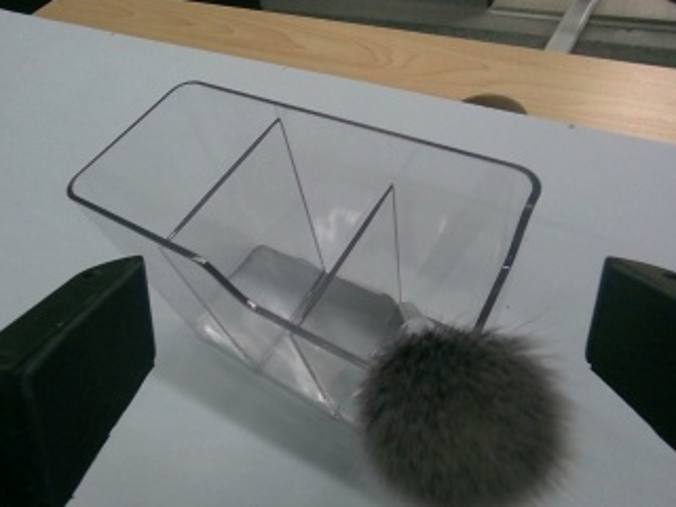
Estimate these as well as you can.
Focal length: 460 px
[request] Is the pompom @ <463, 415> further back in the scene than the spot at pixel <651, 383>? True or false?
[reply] False
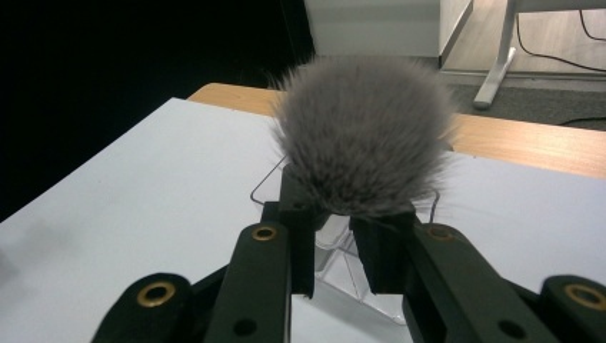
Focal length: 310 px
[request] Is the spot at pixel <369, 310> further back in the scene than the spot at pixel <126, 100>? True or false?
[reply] False
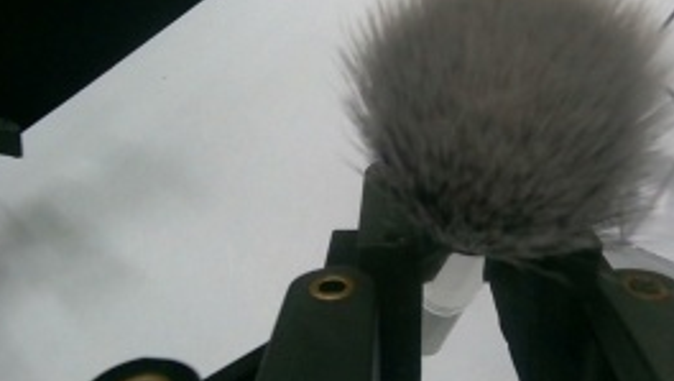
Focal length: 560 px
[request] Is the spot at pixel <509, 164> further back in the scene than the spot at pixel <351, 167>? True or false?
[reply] False
